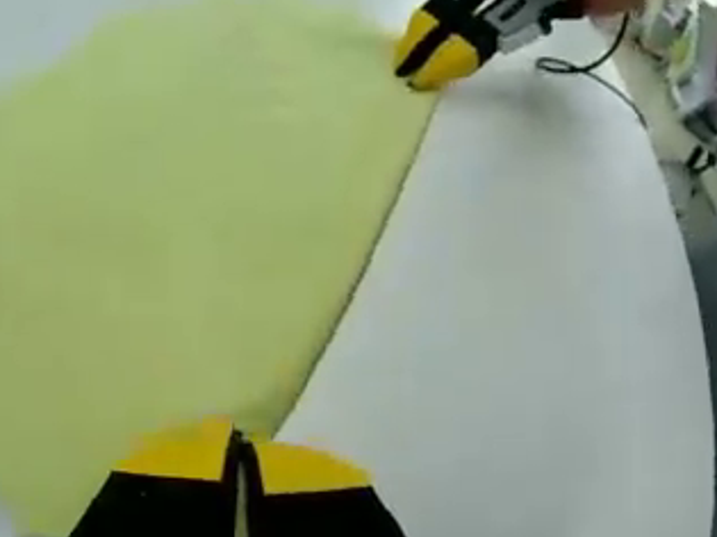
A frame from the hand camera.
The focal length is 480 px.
**Question:** the round white table located at (531, 362) vs point (212, 44), which is further away
**Answer:** Point (212, 44).

**Question:** point (608, 142) vs the pale yellow garment located at (130, 224), which is further away
**Answer:** Point (608, 142).

**Question:** point (165, 224) vs point (312, 119), which is further away
**Answer:** Point (312, 119).

